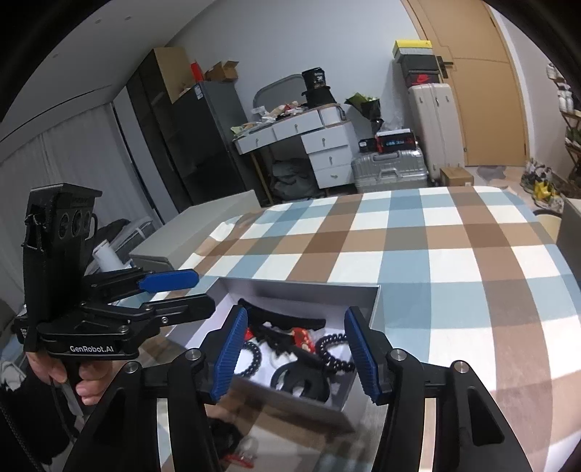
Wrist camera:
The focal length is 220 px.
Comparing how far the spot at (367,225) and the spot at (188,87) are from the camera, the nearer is the spot at (367,225).
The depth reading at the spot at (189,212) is 0.78 meters.
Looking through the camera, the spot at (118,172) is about 2.42 meters away.
